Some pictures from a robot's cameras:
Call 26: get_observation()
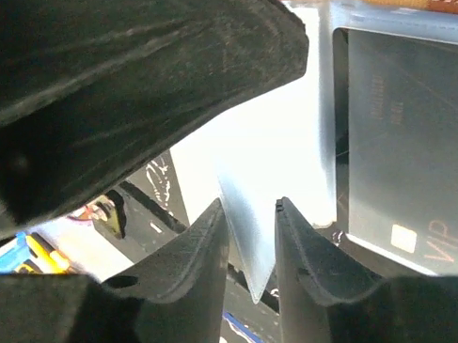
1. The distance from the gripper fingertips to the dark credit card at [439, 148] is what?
6.6 cm
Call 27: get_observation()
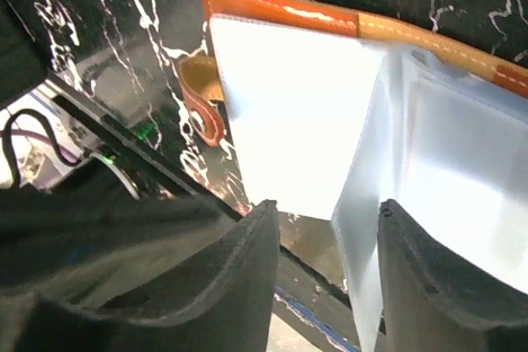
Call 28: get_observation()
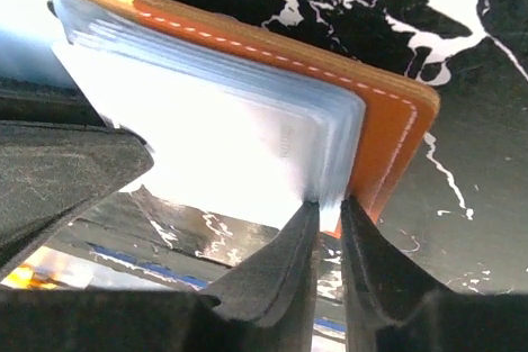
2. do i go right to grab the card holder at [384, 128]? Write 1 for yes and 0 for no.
1
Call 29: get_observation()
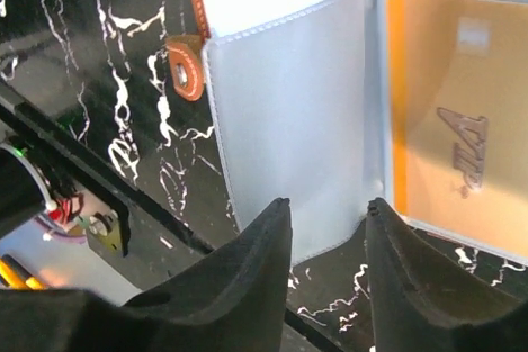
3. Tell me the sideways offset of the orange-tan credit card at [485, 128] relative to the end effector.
right 4.8 cm
